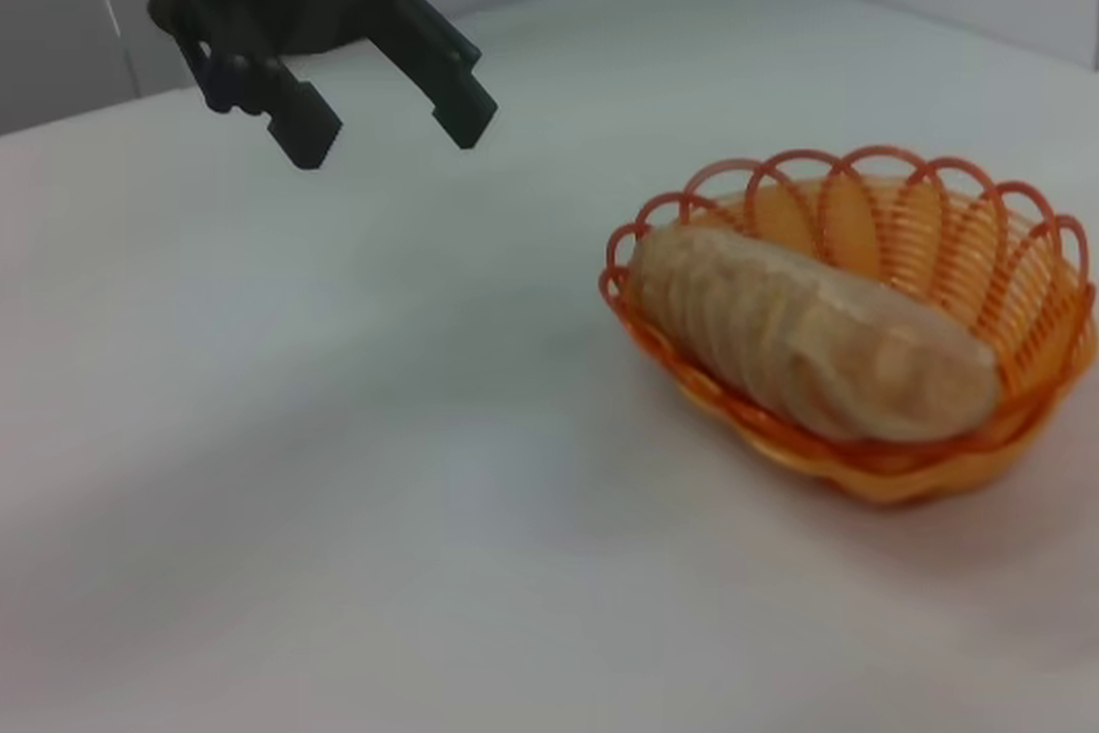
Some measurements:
In the real world, how wide is the bread at (828, 346)? -> The true width of the bread at (828, 346) is 0.044 metres.
How far is the basket at (984, 253) away from the bread at (828, 346)? -> The segment joining the basket at (984, 253) and the bread at (828, 346) has a length of 0.123 metres.
